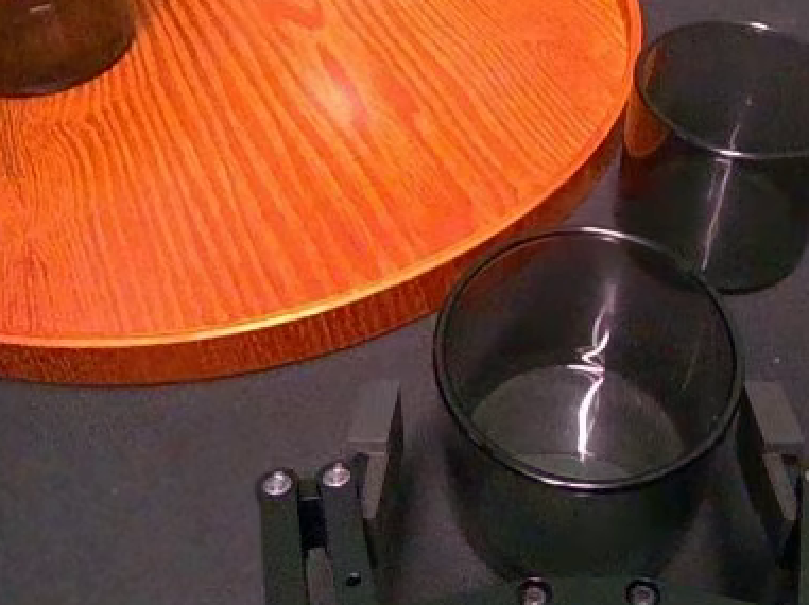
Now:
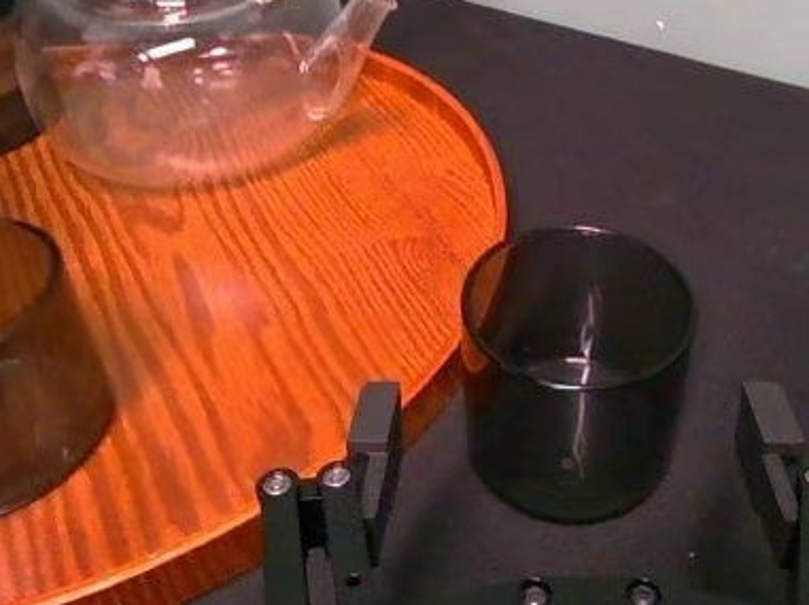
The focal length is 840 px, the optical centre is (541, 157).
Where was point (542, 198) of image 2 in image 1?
[667, 12]
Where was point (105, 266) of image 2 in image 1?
[253, 54]
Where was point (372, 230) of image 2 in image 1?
[504, 33]
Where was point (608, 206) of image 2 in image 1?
[731, 22]
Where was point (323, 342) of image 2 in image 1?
[471, 129]
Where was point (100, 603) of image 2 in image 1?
[311, 326]
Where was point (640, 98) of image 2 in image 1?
out of view
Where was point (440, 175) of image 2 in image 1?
out of view
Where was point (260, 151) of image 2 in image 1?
out of view
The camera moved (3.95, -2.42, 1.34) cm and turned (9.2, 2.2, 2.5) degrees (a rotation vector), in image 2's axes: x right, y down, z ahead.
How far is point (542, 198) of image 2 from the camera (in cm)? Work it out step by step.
Match in image 1: (667, 12)
Lens distortion: small
Corrected for the turn = (667, 12) rotated by (-9.2, -2.2, -2.5) degrees = (629, 144)
Disparity in x = 629 − 542 = 87 px
Pixels from centre = 629 − 541 = 88 px
Depth = (focal length × move right − pixels from centre × move ahead) ÷ disparity = (840 × 3.95 − 88 × 1.34) ÷ 87 = (3318 − 117.92) ÷ 87 = 3200.08 ÷ 87 = 36.8 cm
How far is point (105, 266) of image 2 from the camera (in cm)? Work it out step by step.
Match in image 1: (253, 54)
Lens distortion: small
Corrected for the turn = (253, 54) rotated by (-9.2, -2.2, -2.5) degrees = (217, 202)
Disparity in x = 217 − 105 = 112 px
Pixels from centre = 217 − 541 = -324 px
Depth = (focal length × move right − pixels from centre × move ahead) ÷ disparity = (840 × 3.95 − (-324) × 1.34) ÷ 112 = (3318 − (-434.16)) ÷ 112 = 3752.16 ÷ 112 = 33.5 cm
